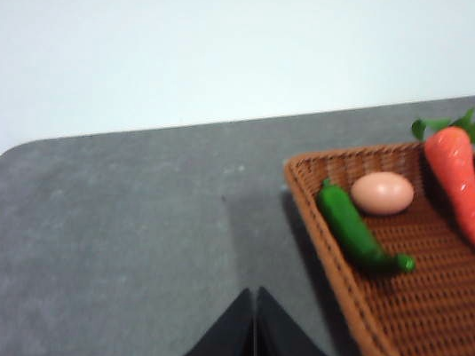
> longest dimension the pinkish-brown egg seen at (379,193)
Round it.
2 inches
> What distance separates the carrot seen at (448,152) from the camera? Round it.
15 inches
> 3.4 inches wide hole, the pinkish-brown egg seen at (379,193) pass or not
Yes
> For my depth test, please say which of the wicker basket seen at (442,332) and the pinkish-brown egg seen at (379,193) is the farther object.
The pinkish-brown egg
